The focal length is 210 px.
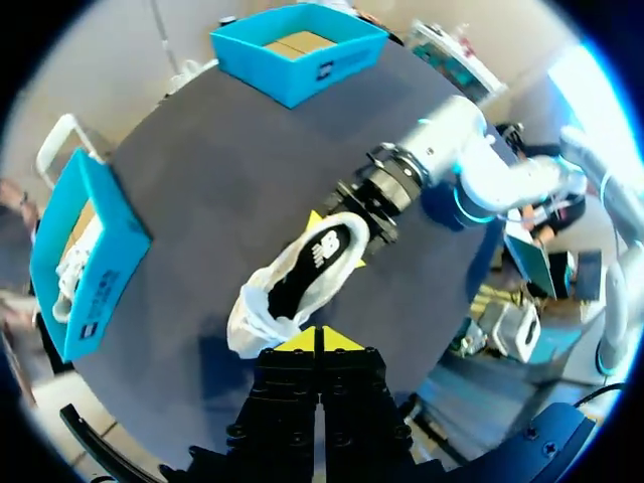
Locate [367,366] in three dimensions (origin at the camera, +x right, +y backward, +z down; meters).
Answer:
(0.020, -0.077, 0.050)

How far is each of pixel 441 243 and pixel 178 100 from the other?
0.753 m

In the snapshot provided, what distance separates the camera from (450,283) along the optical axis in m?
0.420

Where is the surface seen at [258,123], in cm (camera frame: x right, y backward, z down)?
(-13.5, -39.1, -26.6)

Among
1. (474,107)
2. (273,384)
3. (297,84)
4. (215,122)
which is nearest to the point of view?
(273,384)

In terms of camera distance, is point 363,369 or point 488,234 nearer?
point 363,369

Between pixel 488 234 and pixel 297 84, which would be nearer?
pixel 297 84

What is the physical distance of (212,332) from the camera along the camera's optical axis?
1.087 ft

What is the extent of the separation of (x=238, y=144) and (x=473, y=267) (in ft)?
2.025

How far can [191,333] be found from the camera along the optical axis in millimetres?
323

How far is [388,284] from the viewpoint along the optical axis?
39.5cm

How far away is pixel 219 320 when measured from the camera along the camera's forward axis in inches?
13.25

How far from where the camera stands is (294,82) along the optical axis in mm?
324

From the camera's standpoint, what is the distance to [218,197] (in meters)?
0.361

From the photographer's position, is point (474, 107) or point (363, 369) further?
point (474, 107)

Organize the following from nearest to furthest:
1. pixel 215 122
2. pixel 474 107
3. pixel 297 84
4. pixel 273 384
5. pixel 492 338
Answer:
1. pixel 273 384
2. pixel 474 107
3. pixel 297 84
4. pixel 215 122
5. pixel 492 338

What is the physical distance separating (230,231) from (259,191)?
0.297 feet

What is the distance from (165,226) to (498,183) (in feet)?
1.980

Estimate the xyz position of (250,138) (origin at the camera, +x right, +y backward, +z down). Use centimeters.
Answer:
(-14.6, -38.4, -22.4)

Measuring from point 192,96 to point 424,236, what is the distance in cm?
66.9

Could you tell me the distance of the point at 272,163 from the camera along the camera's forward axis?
0.386 m

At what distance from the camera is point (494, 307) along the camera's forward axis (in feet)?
4.108

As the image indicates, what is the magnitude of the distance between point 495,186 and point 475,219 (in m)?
0.089
